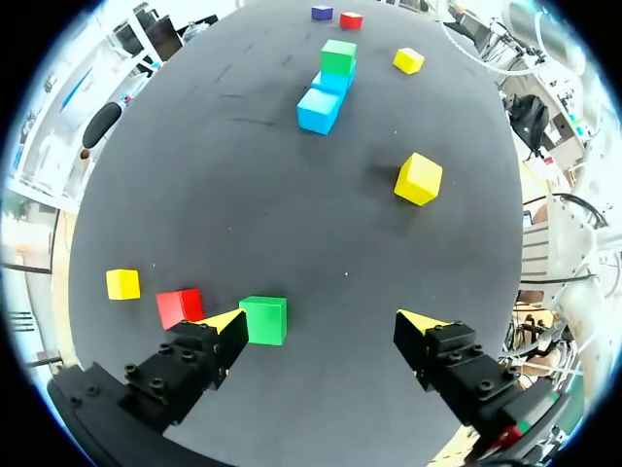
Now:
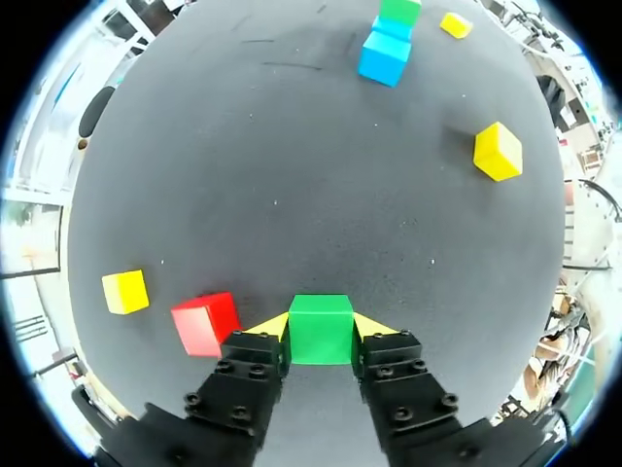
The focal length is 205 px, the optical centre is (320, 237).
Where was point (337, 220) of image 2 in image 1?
[273, 242]
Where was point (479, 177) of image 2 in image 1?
[401, 204]
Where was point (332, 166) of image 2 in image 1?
[271, 204]
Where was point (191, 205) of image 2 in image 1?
[177, 228]
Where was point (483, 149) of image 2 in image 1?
[402, 178]
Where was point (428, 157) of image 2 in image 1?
[348, 191]
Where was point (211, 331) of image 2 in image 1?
[183, 314]
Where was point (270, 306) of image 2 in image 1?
[227, 303]
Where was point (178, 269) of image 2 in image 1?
[165, 274]
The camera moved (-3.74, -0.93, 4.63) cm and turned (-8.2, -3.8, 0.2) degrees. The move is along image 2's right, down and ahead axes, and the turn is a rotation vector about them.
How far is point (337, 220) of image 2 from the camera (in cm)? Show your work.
Match in image 1: (273, 242)
Lens distortion: small
Corrected for the turn = (273, 242) rotated by (8.2, 3.8, -0.2) degrees = (287, 213)
Parallax in x = 287 - 337 = -50 px
Pixels from centre = 287 - 320 = -33 px
Depth = (focal length * move right - pixels from centre * move ahead) / parallax = (205 * (-3.74) - (-33) * 4.63) / (-50) = (-766.7 - (-152.79)) / (-50) = -613.91 / (-50) = 12.3 cm
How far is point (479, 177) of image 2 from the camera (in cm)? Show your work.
Match in image 1: (401, 204)
Lens distortion: too large to triangulate
Depth: about 11.7 cm
